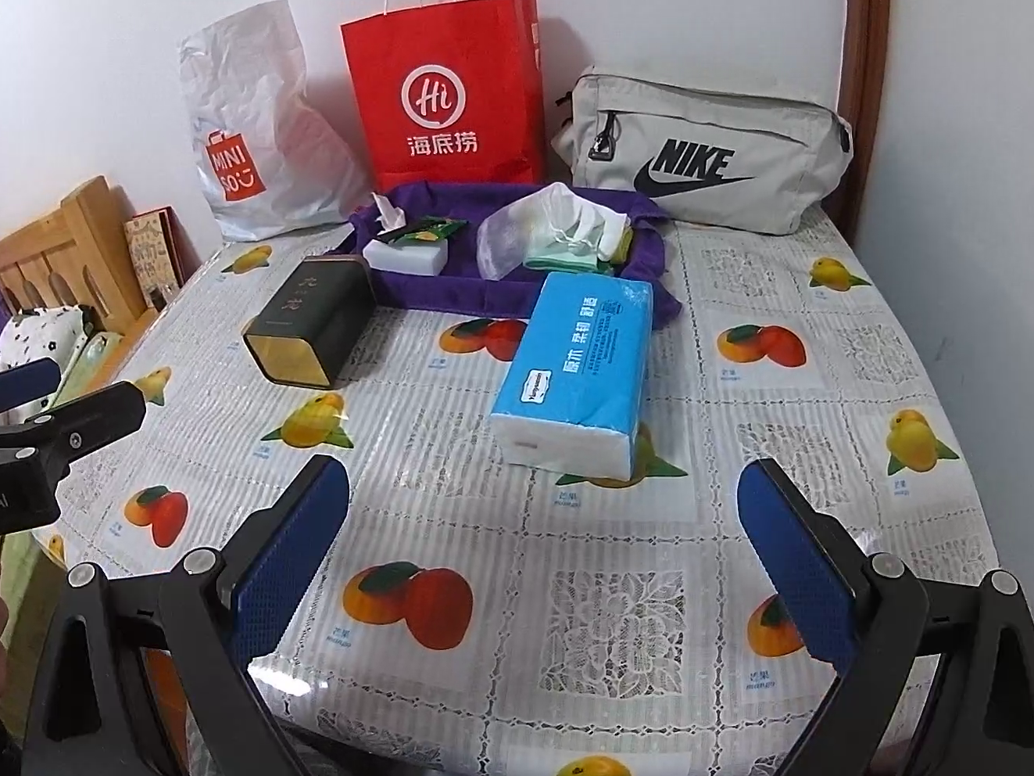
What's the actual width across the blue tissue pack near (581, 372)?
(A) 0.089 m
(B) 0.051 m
A
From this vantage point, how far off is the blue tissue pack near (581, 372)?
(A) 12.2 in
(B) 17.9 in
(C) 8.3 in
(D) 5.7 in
A
